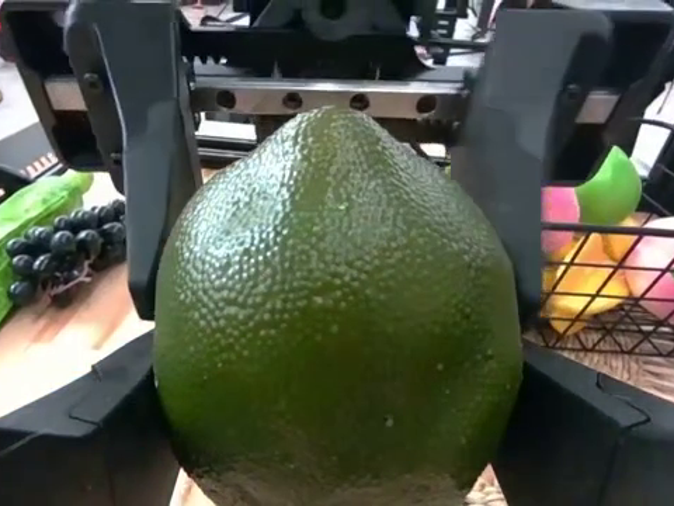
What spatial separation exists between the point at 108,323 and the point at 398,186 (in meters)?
0.333

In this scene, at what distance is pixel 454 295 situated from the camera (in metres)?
0.068

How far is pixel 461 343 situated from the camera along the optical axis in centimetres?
6.8

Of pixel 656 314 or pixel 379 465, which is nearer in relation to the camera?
pixel 379 465

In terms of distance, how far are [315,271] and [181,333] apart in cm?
2.3

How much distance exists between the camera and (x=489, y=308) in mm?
72

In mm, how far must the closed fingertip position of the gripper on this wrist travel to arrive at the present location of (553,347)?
299

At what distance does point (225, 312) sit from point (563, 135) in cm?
12.2

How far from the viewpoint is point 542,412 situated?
75 mm

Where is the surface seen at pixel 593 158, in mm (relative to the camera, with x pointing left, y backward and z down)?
(-83, -155, -31)

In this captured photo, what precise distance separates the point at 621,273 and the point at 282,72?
0.287 metres

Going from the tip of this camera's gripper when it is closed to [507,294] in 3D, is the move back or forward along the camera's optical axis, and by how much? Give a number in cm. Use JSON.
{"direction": "back", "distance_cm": 3.2}

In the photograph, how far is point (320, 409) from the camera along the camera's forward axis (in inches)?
2.48

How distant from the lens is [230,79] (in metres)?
0.127

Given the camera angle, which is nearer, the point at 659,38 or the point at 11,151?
the point at 659,38

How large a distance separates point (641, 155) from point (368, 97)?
0.558 metres

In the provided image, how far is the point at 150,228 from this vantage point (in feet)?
0.333

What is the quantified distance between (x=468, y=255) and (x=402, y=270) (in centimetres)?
1.3

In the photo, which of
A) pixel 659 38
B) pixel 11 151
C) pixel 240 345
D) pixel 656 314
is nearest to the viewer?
pixel 240 345

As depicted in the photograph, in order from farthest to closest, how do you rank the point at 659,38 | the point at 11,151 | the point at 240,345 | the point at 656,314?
the point at 11,151, the point at 656,314, the point at 659,38, the point at 240,345

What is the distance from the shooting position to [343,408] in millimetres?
64

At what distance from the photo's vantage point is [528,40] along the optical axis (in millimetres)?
119

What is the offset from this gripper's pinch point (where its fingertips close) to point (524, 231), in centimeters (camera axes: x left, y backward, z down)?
(-4.3, 0.0, -2.5)

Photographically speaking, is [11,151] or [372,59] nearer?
[372,59]

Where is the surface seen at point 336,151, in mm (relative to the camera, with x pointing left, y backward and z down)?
(0, -71, -16)

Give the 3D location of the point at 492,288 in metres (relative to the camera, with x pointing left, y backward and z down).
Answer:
(-0.024, -0.074, 0.006)

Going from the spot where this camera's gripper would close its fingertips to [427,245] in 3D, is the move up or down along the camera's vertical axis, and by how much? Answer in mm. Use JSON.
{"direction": "up", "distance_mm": 21}
